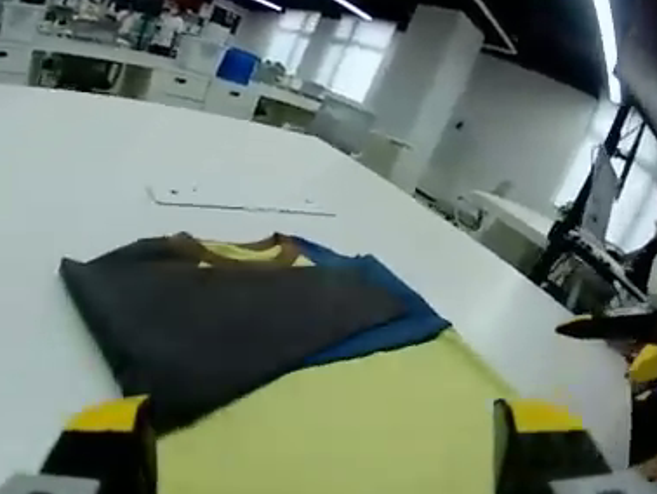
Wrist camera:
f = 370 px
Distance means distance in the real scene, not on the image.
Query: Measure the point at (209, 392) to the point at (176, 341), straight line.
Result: around 4.5 centimetres
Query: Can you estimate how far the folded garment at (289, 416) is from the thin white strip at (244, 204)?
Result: around 32.7 centimetres
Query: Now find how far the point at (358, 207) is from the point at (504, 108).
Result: around 501.9 centimetres
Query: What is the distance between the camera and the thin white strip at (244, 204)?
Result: around 48.1 centimetres
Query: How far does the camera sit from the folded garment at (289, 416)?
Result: around 21.1 centimetres
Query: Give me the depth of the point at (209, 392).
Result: around 19.1 centimetres
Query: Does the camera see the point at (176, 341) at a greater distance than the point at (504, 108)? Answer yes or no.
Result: no
